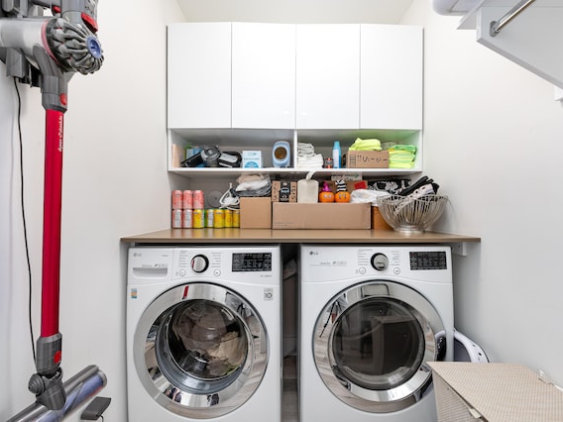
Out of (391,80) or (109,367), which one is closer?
(109,367)

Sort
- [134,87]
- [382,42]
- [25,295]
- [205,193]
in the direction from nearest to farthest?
[25,295] → [134,87] → [382,42] → [205,193]

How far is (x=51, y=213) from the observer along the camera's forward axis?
0.63 meters

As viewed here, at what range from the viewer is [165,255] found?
1208 mm

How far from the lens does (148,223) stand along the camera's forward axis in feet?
4.78

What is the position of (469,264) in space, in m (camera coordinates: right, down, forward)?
(0.94, 0.27, 1.30)

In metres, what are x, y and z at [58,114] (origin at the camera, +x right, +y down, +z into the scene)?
(-0.55, -0.24, 0.64)

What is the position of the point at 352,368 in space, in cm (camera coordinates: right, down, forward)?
(35, 77, 128)

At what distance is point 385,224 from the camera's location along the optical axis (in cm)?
165

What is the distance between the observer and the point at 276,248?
1.25m

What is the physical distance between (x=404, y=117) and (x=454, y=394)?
1.54 m

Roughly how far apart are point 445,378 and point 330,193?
1176mm

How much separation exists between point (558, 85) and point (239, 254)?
51.7 inches

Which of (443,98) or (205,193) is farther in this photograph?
(205,193)

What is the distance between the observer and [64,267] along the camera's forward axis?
34.6 inches

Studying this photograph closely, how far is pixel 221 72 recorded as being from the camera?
1717 mm

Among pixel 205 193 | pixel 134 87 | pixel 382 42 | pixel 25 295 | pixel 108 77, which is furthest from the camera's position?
pixel 205 193

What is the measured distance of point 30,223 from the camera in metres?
0.75

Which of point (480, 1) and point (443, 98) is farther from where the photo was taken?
point (443, 98)

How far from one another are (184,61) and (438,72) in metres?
1.60

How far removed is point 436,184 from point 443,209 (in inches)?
5.8

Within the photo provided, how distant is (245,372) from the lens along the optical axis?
121cm

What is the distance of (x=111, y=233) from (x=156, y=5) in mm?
1383
